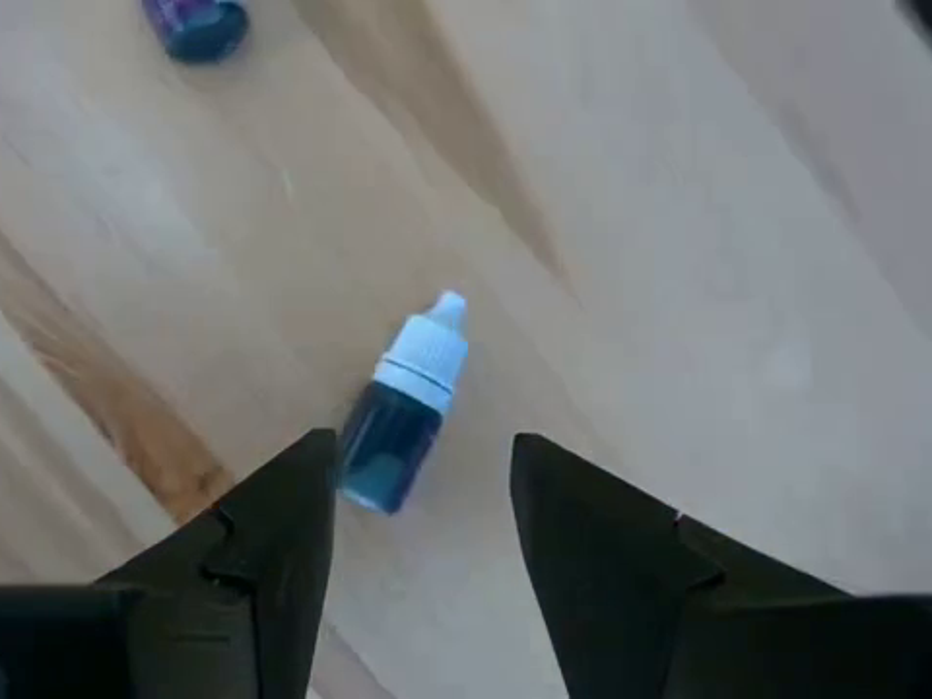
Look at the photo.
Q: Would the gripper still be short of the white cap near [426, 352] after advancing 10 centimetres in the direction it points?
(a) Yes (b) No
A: b
